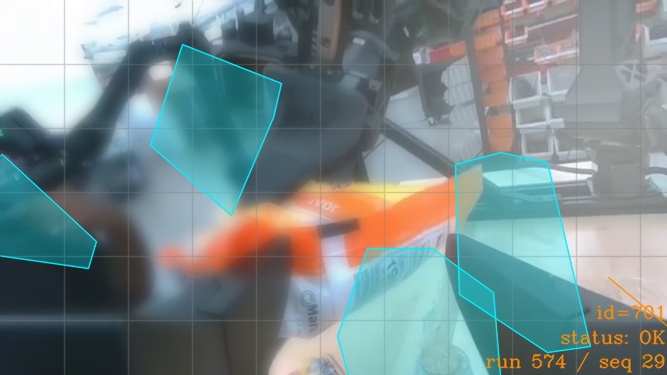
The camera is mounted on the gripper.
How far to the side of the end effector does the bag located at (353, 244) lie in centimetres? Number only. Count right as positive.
-0.5
